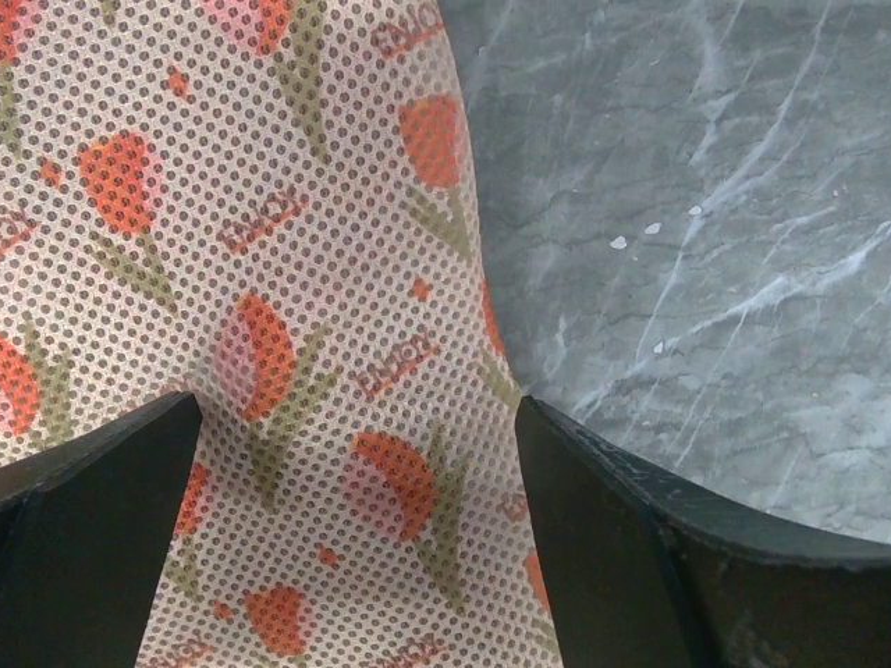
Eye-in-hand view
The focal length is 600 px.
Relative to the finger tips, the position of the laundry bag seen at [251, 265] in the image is higher.
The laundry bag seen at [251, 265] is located 0.043 metres from the end effector's fingertips.
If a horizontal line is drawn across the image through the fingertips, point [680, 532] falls below it.
